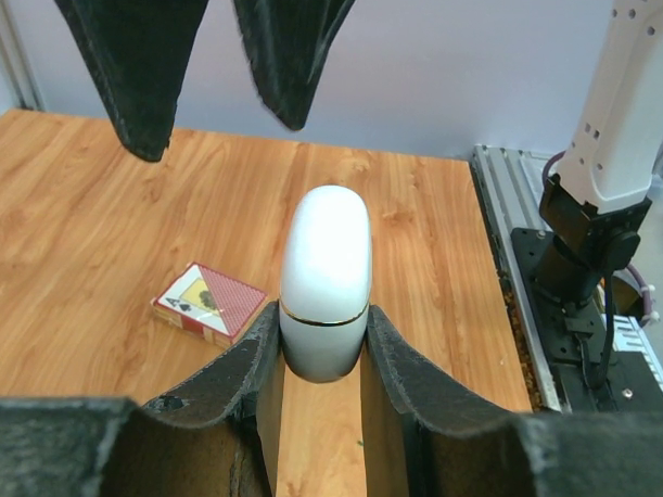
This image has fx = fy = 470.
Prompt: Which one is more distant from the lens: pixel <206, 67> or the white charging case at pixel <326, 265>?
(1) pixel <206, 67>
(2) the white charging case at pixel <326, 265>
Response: (1)

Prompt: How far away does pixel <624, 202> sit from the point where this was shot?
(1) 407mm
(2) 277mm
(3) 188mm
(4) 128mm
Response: (1)

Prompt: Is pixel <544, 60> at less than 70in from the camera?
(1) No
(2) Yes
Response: (2)

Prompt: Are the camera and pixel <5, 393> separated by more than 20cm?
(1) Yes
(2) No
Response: (1)

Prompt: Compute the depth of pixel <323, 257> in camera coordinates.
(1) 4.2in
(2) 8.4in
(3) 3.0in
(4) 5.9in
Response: (1)

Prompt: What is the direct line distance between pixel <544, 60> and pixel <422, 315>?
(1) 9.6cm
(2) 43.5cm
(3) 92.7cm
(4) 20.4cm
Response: (2)

